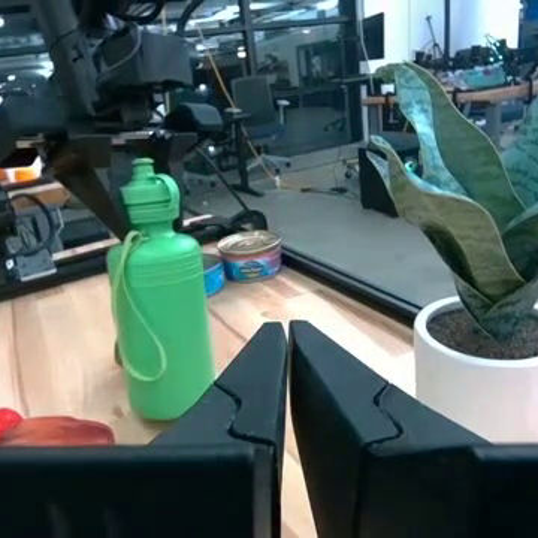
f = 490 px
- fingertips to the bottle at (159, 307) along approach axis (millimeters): 219
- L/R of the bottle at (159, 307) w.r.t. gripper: left
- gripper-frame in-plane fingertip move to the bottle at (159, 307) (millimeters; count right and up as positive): [-75, -94]
